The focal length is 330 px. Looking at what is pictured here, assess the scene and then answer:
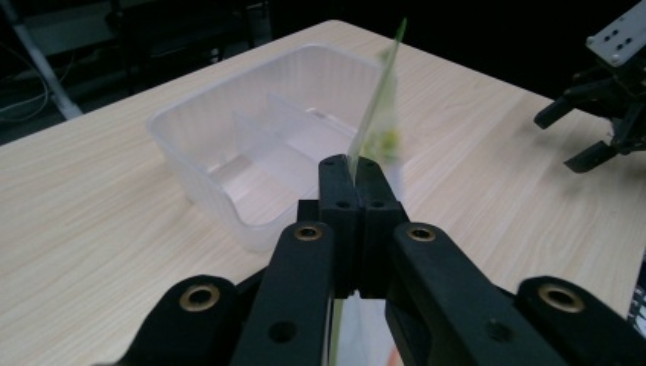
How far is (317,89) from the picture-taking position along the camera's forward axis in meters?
0.433

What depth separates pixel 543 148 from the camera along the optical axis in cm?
42.8

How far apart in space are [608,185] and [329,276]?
0.465 m

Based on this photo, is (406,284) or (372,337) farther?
(372,337)

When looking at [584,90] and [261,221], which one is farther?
[584,90]

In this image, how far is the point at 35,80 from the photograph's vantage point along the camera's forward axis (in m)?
1.640

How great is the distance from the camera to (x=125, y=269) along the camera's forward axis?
289 mm

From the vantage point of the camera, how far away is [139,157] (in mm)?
388

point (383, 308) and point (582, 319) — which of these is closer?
point (582, 319)

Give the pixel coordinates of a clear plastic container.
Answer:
[252,145]

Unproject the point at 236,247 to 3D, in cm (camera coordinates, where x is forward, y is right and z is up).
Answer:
(30.9, -8.1, -6.0)

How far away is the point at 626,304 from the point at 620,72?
222 mm

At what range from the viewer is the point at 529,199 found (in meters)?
0.364

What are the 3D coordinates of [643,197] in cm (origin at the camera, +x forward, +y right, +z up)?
(37.3, 36.4, -1.6)

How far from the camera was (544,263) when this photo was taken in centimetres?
30.8

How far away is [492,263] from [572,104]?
24.5cm

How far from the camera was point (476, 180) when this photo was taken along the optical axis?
381 millimetres

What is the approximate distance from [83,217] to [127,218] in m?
0.044
